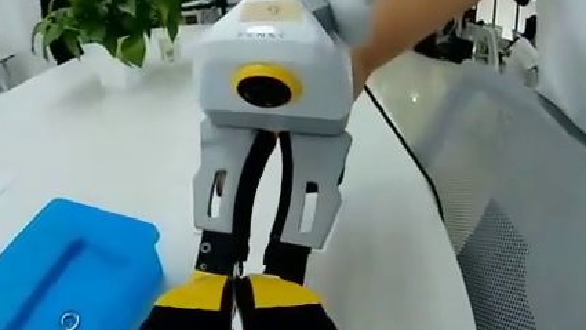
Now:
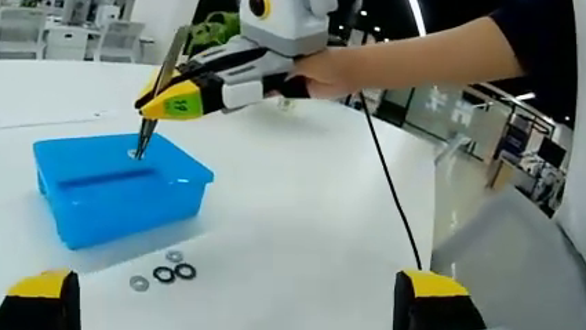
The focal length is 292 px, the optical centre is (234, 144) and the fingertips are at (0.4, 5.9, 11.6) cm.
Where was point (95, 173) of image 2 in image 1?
[23, 299]
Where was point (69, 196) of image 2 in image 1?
out of view
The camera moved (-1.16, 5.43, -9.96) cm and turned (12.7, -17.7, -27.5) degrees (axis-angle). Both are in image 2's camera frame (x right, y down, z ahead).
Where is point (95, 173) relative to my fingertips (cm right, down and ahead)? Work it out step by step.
Match in image 1: (23, 299)
Lens distortion: noticeable, but triangulation still works here
Corrected for the turn = (23, 299) rotated by (-12.7, 17.7, 27.5) degrees = (68, 260)
Disparity in y = 260 - 173 = 87 px
Pixels from centre = 260 - 144 = 116 px
Depth = (focal length × move down - pixels from centre × move ahead) / disparity = (292 × 5.43 - 116 × (-9.96)) / 87 = (1585.56 - (-1155.36)) / 87 = 2740.92 / 87 = 31.5 cm
Right of the camera ≈ -16.3 cm
Down from the camera ≈ 3.4 cm
From the fingertips = (right, down, depth) - fingertips = (-16.3, 3.4, 31.5) - (0.4, 5.9, 11.6) = (-16.7, -2.5, 19.9) cm
Between the fingers? no
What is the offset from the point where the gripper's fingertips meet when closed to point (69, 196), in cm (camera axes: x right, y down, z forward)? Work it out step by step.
Match in image 1: out of view, so can't triangulate
Depth by eye ≈ 27.0 cm
Right of the camera ≈ -17.5 cm
Down from the camera ≈ 5.5 cm
From the fingertips = (right, down, depth) - fingertips = (-17.5, 5.5, 27.0) - (0.4, 5.9, 11.6) = (-17.9, -0.4, 15.4) cm
Between the fingers? no
